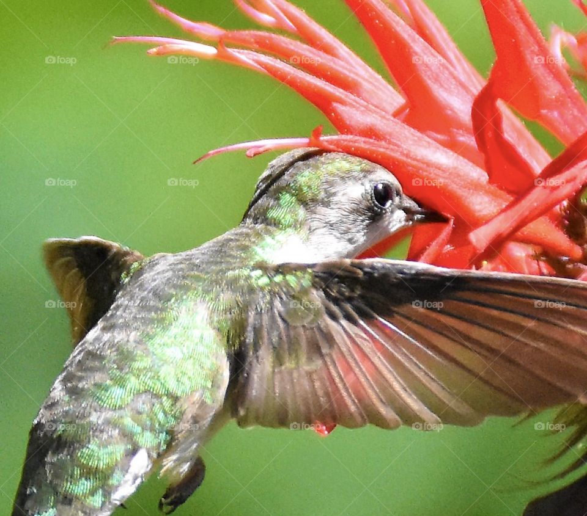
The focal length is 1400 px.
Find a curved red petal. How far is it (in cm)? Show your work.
Pixel: (321, 67)
Endpoints: (225, 33), (403, 102)
Size in pixels = sqrt((403 - 225)^2 + (102 - 33)^2) = 191 px
Physical size ≈ 2.2 cm
Depth = focal length * physical size / size in pixels = 1400 * 2.2 / 191 = 16.1 cm
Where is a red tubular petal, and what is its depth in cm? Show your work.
Pixel: (450, 190)
Endpoints: (320, 138), (581, 254)
Size in pixels = sqrt((581 - 320)^2 + (254 - 138)^2) = 286 px
Physical size ≈ 3.2 cm
Depth = focal length * physical size / size in pixels = 1400 * 3.2 / 286 = 15.7 cm
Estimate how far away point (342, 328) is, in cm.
15.2
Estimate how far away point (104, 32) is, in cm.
22.2
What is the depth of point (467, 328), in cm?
14.3
